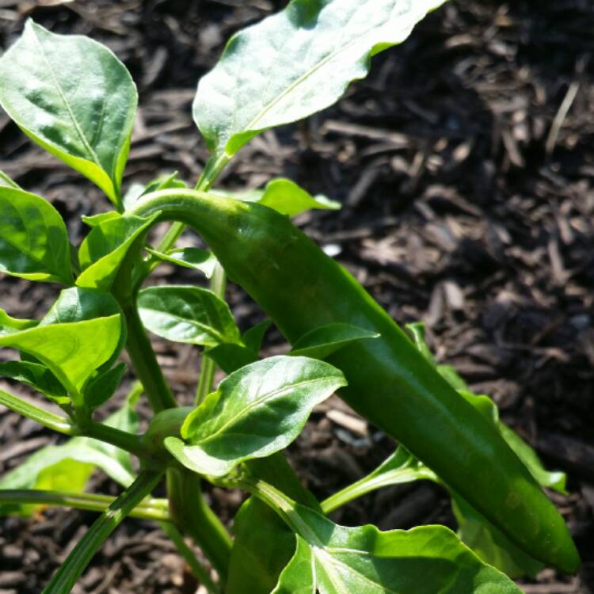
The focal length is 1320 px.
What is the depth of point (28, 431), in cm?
48.0
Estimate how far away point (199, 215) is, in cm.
31.0
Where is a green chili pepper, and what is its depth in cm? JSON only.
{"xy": [375, 364], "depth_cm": 32.4}
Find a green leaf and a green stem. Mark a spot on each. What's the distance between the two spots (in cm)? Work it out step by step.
Green leaf: pixel (253, 413), depth ≈ 29.0 cm
Green stem: pixel (205, 359), depth ≈ 36.0 cm
Difference across the image ≈ 1.8 cm
Depth difference = 36.0 - 29.0 = 7.0 cm
Distance = sqrt(difference across the image^2 + depth difference^2) = sqrt(1.8^2 + 7.0^2) = 7.2 cm
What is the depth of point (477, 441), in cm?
32.5
